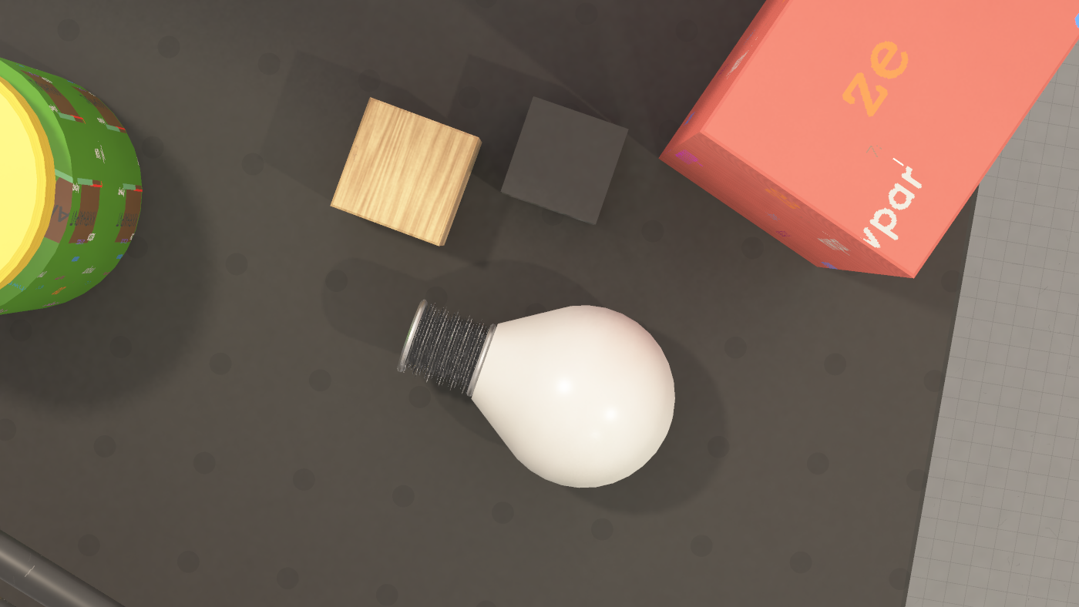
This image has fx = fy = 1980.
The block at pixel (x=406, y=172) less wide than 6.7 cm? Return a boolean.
True

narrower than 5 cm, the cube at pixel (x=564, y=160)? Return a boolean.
True

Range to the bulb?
About 62 cm.

